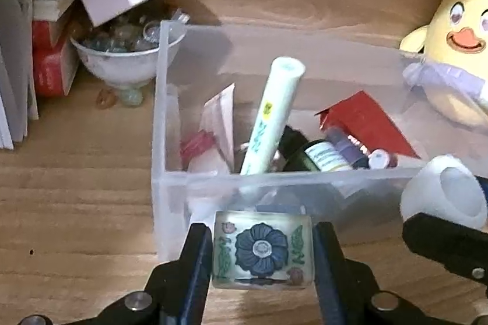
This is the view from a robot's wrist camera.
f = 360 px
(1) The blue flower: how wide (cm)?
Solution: 1.8cm
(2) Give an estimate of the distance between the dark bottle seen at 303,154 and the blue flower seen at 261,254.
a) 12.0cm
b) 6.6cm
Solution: a)
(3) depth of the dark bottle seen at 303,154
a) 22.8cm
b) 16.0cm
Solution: a)
